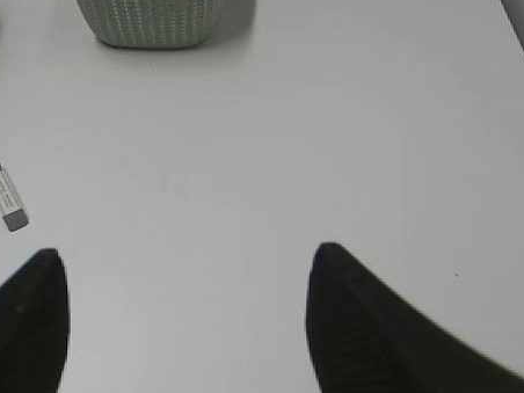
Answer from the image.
Q: Distance from the jaw tips to the grey-and-white eraser at 9,203 along the approach axis in cm?
A: 28.4 cm.
Q: For alignment with the grey-and-white eraser at 9,203, is a left correction of the hand required? True or false?
A: True.
